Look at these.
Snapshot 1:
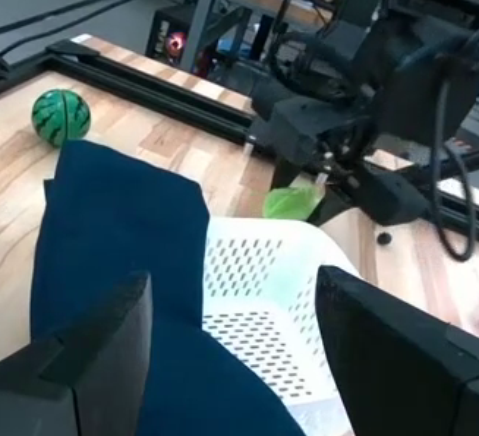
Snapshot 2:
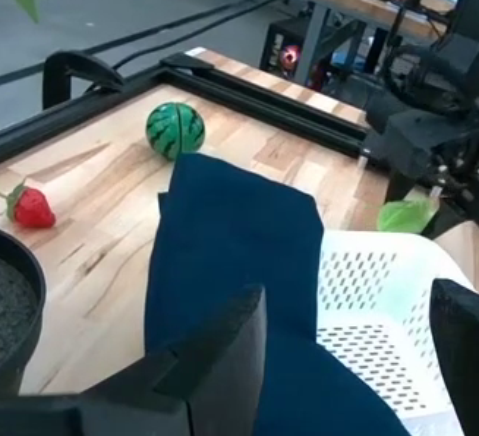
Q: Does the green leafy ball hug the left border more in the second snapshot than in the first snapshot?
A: no
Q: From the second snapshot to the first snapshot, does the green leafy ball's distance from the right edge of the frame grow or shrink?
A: grow
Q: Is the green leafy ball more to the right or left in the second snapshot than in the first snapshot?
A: right
